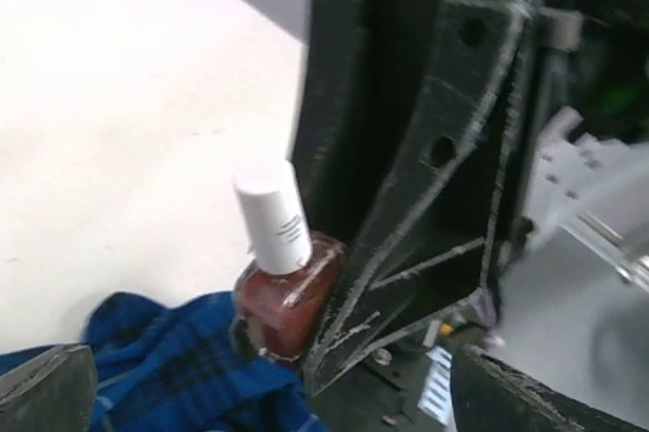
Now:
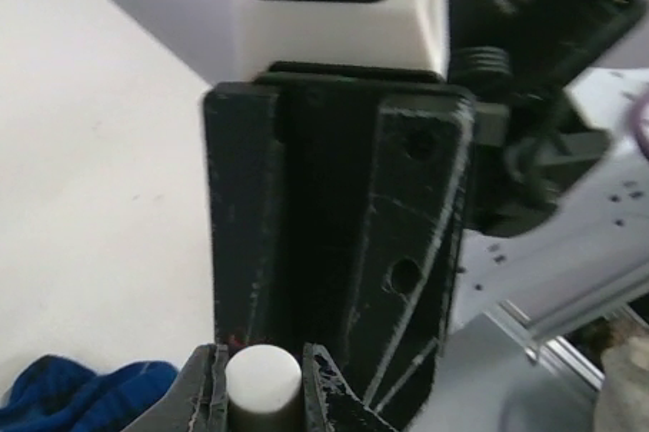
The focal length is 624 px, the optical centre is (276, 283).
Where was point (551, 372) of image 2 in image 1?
[647, 292]
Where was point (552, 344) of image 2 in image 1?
[647, 261]
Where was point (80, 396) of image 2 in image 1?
[152, 329]
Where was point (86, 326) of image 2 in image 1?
[154, 263]
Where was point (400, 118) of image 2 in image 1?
moved
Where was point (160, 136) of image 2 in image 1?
[215, 70]
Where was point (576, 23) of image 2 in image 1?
moved
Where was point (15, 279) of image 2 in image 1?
[81, 221]
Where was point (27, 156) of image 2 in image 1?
[84, 99]
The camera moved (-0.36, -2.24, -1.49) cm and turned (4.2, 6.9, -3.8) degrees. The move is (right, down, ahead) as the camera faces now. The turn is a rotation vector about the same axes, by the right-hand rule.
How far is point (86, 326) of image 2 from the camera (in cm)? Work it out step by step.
In image 1: (154, 263)
Lens distortion: small
With the camera's turn undone = (154, 263) rotated by (-4.2, -6.9, 3.8) degrees = (74, 298)
Shift in y = 298 - 326 = -28 px
Pixels from centre = 298 - 283 = 15 px
Depth = (focal length * move down - pixels from centre * move ahead) / shift = (624 * (-2.24) - 15 * (-1.49)) / (-28) = (-1397.76 - (-22.35)) / (-28) = -1375.41 / (-28) = 49.1 cm
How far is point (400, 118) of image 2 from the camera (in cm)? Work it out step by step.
In image 1: it moved, so can't triangulate
Depth by eye ≈ 15.0 cm
